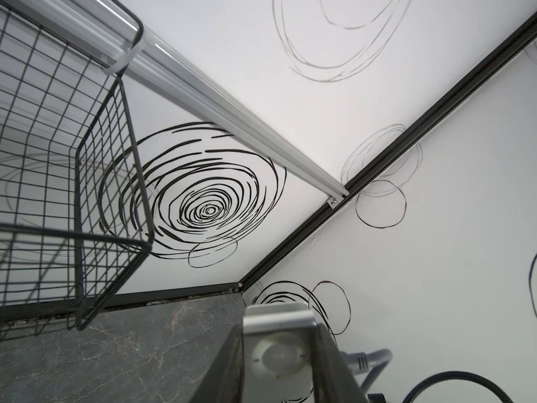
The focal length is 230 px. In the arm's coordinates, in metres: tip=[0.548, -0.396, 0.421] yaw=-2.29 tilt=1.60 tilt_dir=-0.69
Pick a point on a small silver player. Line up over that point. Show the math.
Small silver player: pixel (278, 352)
Going straight down, the gripper lands at: (279, 331)
Offset right in the picture ≈ -0.004 m
Offset up in the picture ≈ -0.012 m
Picture right, in the arm's axes = (cos(yaw), sin(yaw)) = (cos(-2.29), sin(-2.29)) = (-0.659, -0.752)
Picture up, in the arm's axes = (-sin(yaw), cos(yaw)) = (0.752, -0.659)
Move = offset right × picture right + offset up × picture up = -0.004 × (-0.659, -0.752) + (-0.012) × (0.752, -0.659) = (-0.006, 0.011) m
Goal = tip + move = (0.548, -0.396) + (-0.006, 0.011) = (0.542, -0.385) m
Length of the move = √((-0.006)² + 0.011²) = 0.013 m
Lined up to begin with (within 0.02 m)? 0.013 < 0.02, so yes
